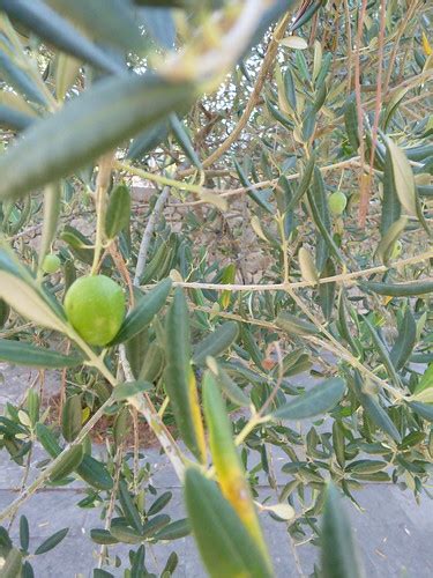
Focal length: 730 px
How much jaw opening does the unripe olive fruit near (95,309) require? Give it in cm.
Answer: The physical width of the unripe olive fruit near (95,309) comes out to 1.6 cm.
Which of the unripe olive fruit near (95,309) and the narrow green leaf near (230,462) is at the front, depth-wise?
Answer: Comparing the unripe olive fruit near (95,309) and the narrow green leaf near (230,462), the smaller distance from the camera belongs to the narrow green leaf.
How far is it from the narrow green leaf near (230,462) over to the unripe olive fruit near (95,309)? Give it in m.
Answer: A straight line from the narrow green leaf near (230,462) to the unripe olive fruit near (95,309) would be 0.065 m long.
